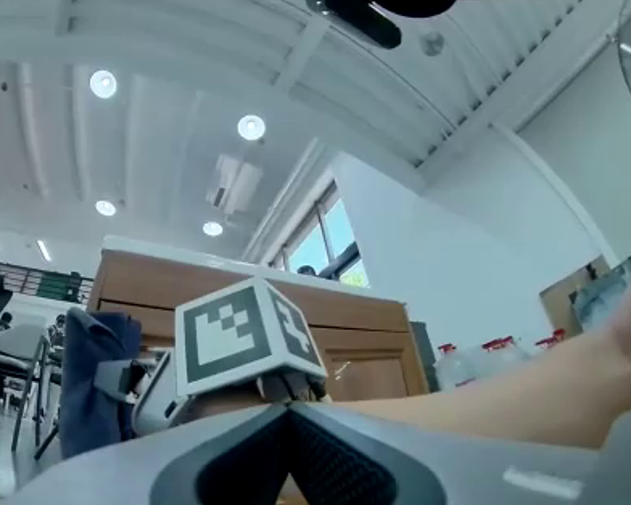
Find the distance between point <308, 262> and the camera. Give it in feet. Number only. 18
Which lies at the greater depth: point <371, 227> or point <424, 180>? point <371, 227>
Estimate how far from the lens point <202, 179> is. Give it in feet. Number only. 19
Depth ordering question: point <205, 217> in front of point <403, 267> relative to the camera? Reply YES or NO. NO
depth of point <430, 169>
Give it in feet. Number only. 9
